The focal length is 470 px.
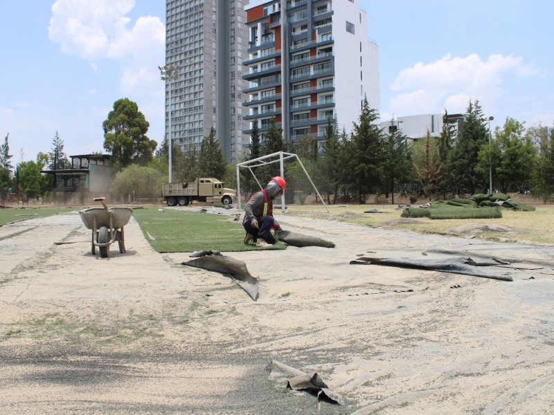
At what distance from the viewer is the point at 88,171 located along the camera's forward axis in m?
58.2

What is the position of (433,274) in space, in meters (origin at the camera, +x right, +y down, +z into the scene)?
(1.94, 0.83, 5.86)

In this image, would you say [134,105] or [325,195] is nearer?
[325,195]

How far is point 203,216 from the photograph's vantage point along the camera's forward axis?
2427 centimetres

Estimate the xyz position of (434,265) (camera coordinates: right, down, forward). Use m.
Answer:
(2.03, 0.75, 6.12)

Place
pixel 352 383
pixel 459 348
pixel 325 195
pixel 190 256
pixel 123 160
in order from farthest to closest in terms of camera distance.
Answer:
1. pixel 123 160
2. pixel 325 195
3. pixel 190 256
4. pixel 459 348
5. pixel 352 383

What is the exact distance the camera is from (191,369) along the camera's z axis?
280cm

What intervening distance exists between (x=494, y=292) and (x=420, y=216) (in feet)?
46.3

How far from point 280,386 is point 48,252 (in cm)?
697

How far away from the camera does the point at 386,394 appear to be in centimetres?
240

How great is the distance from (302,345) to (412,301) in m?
1.64

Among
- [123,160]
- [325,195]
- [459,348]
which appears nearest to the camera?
[459,348]

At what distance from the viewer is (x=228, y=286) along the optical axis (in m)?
5.17

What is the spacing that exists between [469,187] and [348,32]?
145 ft

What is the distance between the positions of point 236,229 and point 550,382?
1168 cm

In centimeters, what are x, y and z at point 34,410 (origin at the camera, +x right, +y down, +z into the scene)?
(-113, 95, 222)

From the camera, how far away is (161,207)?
1629 inches

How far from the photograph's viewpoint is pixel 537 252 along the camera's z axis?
26.1 feet

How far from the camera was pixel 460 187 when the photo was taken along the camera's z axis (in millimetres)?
46250

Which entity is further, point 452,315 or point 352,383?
point 452,315

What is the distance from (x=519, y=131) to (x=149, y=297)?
149ft

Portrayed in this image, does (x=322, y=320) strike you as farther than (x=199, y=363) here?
Yes

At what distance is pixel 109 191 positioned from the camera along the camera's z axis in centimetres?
5962
